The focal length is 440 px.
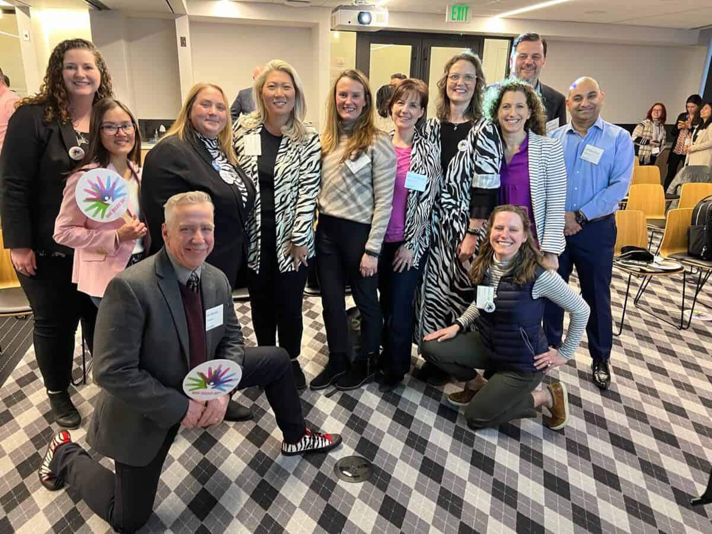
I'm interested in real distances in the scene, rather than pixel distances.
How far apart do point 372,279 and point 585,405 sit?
130cm

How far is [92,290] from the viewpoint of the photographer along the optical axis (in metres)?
1.67

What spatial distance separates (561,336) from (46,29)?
6730mm

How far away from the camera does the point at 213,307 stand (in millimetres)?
1435

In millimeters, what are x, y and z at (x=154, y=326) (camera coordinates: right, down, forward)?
(-587, 172, 1271)

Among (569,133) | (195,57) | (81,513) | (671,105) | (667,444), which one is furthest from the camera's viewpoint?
(671,105)

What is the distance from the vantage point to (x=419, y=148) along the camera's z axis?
2070 millimetres

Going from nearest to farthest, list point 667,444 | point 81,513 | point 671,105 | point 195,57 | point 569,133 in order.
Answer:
point 81,513 → point 667,444 → point 569,133 → point 195,57 → point 671,105

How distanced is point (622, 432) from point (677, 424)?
315 millimetres

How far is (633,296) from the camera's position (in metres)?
3.72

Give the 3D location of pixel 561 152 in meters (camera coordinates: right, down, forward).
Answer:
(0.97, -0.54, 2.06)

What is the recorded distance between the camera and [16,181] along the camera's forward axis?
1649 millimetres

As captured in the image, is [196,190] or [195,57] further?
[195,57]

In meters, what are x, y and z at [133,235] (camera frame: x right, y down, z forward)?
(-0.83, -0.12, 1.64)

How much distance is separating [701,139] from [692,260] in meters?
4.20

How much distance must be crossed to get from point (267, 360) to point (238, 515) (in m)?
0.57

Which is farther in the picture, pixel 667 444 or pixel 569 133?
pixel 569 133

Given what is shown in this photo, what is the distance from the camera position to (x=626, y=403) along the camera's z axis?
230 cm

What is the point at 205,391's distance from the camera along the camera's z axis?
1379mm

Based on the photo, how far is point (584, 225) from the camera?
7.62ft

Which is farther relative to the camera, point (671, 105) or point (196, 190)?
point (671, 105)

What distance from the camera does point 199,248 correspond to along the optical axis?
1.31 meters

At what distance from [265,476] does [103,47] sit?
6.38 m
